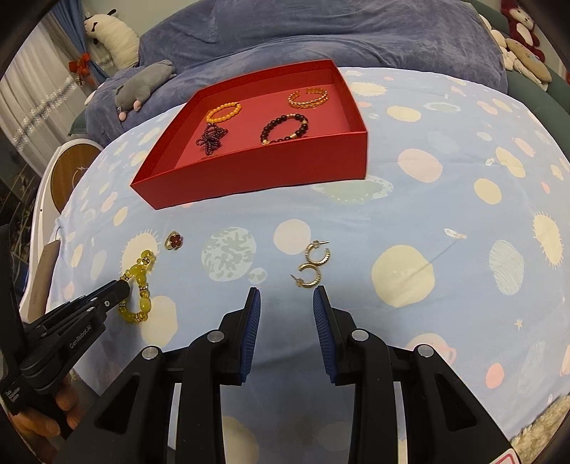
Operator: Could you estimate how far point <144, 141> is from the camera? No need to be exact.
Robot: 38 cm
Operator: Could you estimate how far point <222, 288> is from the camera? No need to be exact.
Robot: 16 cm
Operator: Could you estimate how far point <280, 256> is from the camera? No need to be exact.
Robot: 17 cm
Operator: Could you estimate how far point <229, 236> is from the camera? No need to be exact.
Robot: 19 cm
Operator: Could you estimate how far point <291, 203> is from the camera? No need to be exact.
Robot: 19 cm
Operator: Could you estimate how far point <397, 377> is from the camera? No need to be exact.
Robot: 6 cm
